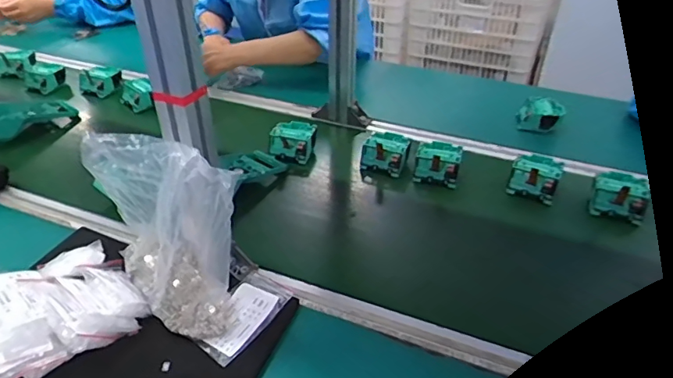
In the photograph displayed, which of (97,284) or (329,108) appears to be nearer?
(97,284)

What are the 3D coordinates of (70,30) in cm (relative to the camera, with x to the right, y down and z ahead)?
(-74.1, -44.3, 138.8)

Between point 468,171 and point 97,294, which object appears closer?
point 97,294

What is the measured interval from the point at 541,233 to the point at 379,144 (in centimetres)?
28.9

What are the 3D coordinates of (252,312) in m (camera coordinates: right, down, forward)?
(-0.099, 0.146, 0.587)

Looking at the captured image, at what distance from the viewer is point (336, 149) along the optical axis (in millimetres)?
915

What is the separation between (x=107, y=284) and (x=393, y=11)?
1.34 m

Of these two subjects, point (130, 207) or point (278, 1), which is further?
point (278, 1)

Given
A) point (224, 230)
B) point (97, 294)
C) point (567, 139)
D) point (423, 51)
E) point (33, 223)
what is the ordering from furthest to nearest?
1. point (423, 51)
2. point (567, 139)
3. point (33, 223)
4. point (97, 294)
5. point (224, 230)

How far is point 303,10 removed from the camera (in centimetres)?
102.3

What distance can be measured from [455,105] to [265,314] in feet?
2.21

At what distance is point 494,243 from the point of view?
739mm

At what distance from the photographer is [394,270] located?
78.4 cm

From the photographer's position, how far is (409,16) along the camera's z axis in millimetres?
1636

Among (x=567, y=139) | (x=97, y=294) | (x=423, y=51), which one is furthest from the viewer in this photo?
(x=423, y=51)

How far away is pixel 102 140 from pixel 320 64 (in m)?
0.64

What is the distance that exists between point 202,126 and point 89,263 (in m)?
0.23

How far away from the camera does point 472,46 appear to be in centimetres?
158.0

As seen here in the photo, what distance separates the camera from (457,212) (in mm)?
767

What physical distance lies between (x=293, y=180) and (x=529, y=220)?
374 mm

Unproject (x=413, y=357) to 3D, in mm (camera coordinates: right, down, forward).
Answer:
(87, 190, 561)

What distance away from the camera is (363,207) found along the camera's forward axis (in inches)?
31.32

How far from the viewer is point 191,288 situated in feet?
1.97
